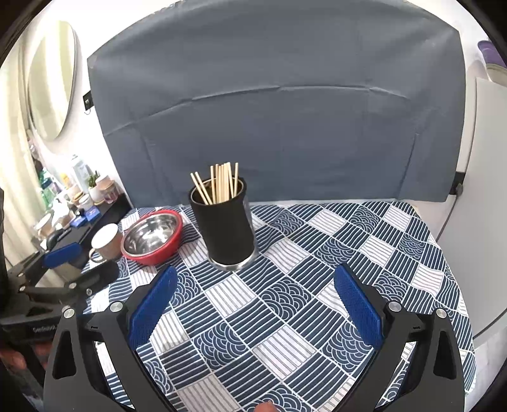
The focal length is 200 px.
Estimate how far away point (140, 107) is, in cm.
42.3
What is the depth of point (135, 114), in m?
0.437
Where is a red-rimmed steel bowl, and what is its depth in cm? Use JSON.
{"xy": [154, 238], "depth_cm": 47.7}
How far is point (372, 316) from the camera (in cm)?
6.4
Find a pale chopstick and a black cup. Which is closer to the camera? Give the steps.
Pale chopstick: pixel (201, 192), depth ~ 36.7 cm
Black cup: pixel (224, 223), depth ~ 33.1 cm
Compare the depths: 33.1 < 36.7
Answer: black cup
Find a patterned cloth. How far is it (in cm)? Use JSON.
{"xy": [270, 329], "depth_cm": 27.9}
